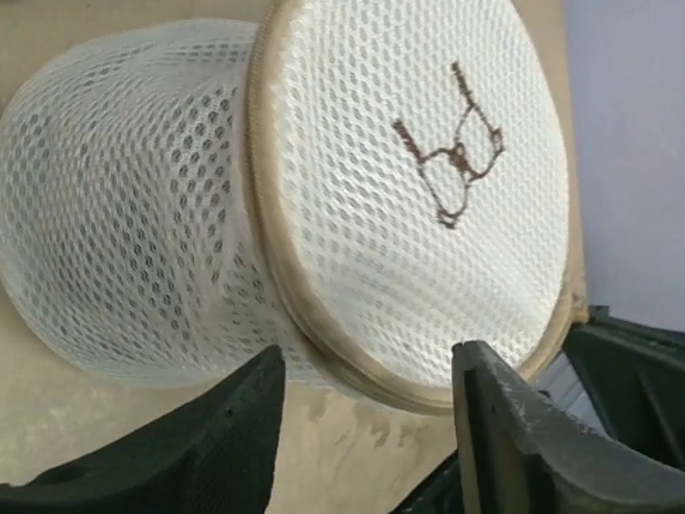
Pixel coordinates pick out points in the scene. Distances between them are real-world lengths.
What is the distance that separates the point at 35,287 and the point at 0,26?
0.336ft

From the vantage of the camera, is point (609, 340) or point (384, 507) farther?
point (384, 507)

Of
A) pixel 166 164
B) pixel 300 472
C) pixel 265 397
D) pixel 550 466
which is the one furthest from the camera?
pixel 300 472

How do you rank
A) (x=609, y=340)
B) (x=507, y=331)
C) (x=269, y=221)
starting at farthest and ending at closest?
(x=609, y=340)
(x=507, y=331)
(x=269, y=221)

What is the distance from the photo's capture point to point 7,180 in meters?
0.23

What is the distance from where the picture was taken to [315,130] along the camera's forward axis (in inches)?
5.95

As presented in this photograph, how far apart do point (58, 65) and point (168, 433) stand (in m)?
0.19

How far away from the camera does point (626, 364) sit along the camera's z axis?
0.801 ft

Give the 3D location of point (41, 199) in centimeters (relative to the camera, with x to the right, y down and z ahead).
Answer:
(-10.0, -1.9, 21.3)

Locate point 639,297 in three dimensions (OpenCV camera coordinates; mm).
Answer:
(355, 49, 686)

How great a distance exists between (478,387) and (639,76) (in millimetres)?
623

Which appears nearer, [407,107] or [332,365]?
[332,365]

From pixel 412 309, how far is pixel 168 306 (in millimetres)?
75

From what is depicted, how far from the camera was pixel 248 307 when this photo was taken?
169 millimetres

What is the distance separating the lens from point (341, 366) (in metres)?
0.15

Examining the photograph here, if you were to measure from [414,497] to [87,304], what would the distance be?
31.6cm

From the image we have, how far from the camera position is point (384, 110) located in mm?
168

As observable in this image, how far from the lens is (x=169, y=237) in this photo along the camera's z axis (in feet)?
0.58

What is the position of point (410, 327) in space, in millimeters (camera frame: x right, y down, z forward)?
(19, 20, 170)

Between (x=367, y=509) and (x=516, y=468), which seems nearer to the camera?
(x=516, y=468)

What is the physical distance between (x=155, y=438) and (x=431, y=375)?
0.10 m

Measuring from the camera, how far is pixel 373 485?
16.30 inches

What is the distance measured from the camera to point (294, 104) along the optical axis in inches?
5.81
